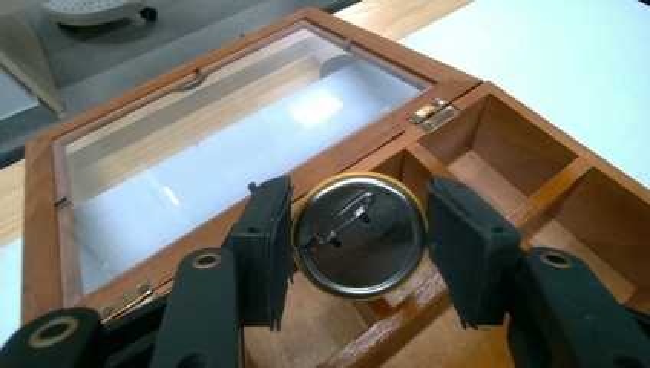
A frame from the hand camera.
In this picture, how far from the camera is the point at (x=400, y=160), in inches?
Approx. 7 inches.

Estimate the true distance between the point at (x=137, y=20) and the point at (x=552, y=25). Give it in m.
Approx. 1.65 meters.

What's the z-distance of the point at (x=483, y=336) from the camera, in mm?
Approx. 166 millimeters.

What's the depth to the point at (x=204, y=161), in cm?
Approx. 23 centimeters.

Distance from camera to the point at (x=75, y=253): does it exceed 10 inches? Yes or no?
No.

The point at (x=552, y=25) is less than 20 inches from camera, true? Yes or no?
Yes.

